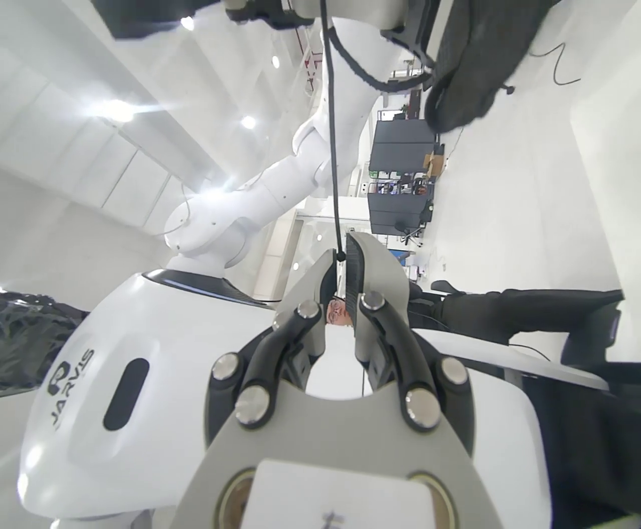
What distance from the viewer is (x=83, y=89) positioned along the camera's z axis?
9.147 feet

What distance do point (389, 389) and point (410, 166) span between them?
4.64 m

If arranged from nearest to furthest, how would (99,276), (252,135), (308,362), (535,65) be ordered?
(308,362), (535,65), (99,276), (252,135)

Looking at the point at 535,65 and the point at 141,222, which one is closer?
the point at 535,65

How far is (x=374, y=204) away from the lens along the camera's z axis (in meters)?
4.92

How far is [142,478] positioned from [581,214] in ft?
5.53

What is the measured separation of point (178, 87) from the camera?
3.26 metres

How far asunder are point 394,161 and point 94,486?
4.66m

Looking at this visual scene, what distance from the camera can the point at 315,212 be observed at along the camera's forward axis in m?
5.53

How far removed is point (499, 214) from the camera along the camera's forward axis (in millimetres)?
1881

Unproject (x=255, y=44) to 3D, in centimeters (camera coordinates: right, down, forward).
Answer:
(-155.9, -373.0, 411.7)

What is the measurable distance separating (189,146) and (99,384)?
4532 mm

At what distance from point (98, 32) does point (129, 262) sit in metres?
3.08

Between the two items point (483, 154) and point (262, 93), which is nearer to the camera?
point (483, 154)

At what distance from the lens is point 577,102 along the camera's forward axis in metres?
0.27

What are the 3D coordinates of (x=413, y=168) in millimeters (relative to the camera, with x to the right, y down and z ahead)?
(1397, -1504, 4221)

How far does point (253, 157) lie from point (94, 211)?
2.59 metres

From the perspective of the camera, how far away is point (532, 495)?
0.22m

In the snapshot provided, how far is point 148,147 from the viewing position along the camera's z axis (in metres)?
3.46

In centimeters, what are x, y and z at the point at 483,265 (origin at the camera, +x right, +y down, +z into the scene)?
(131.8, 16.8, 203.9)

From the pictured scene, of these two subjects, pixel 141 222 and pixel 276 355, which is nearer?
pixel 276 355

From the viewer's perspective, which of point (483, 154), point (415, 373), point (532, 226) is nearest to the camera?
point (415, 373)

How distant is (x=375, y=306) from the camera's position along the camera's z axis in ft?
0.27
